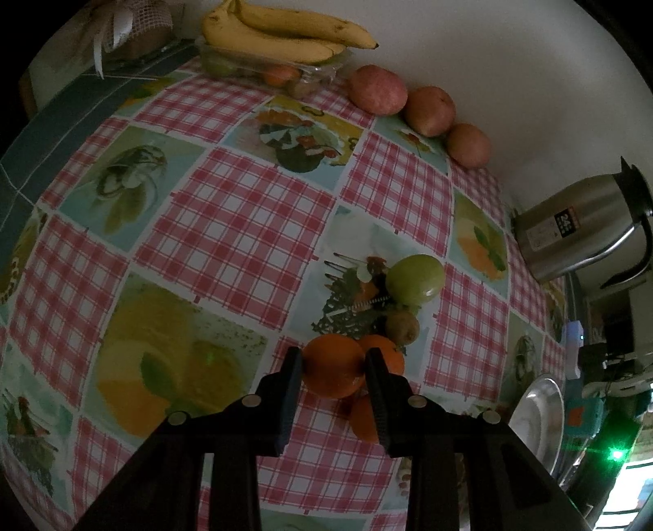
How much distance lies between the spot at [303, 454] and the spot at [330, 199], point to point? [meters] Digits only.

0.201

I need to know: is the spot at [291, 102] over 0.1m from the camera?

Yes.

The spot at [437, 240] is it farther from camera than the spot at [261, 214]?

Yes.

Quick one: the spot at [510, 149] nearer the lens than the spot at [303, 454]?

No.

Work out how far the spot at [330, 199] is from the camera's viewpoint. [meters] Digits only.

0.206

